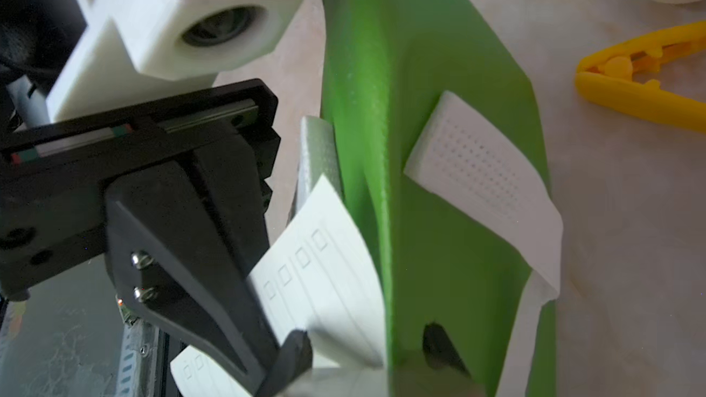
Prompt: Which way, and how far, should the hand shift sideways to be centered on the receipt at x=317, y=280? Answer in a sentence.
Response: In the left-right direction, the receipt at x=317, y=280 is displaced from the claw by 0.014 meters left.

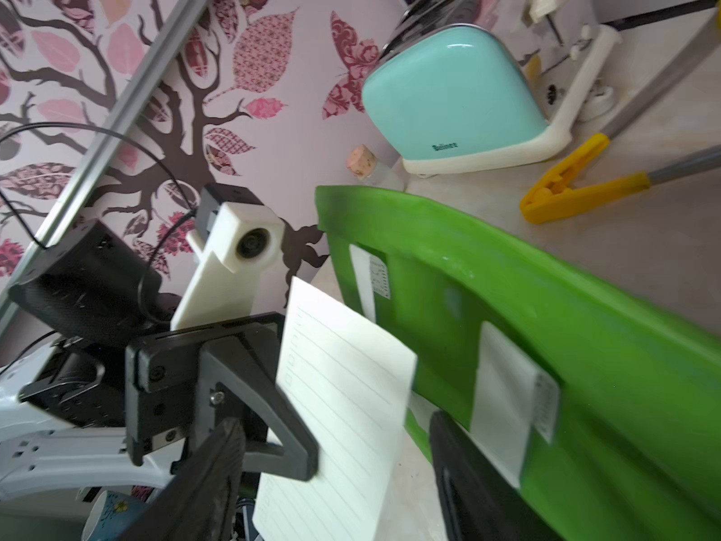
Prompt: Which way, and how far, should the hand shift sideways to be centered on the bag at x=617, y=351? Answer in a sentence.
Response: In the left-right direction, the bag at x=617, y=351 is displaced from the claw by 0.068 meters right.

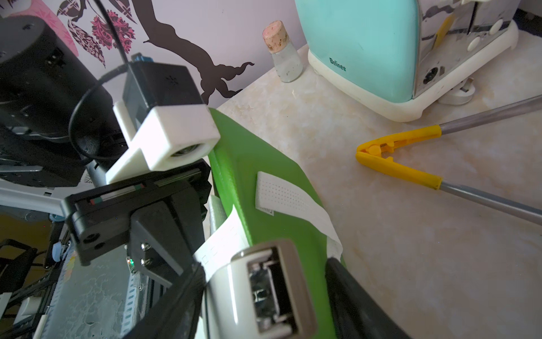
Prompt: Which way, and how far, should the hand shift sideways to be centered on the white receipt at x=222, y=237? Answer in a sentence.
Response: In the left-right direction, the white receipt at x=222, y=237 is displaced from the claw by 0.021 meters left.

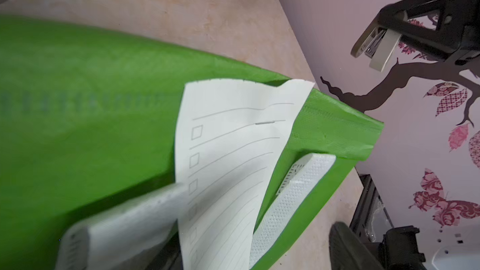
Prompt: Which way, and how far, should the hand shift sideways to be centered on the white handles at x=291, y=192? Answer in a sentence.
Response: In the left-right direction, the white handles at x=291, y=192 is displaced from the claw by 0.023 meters right.

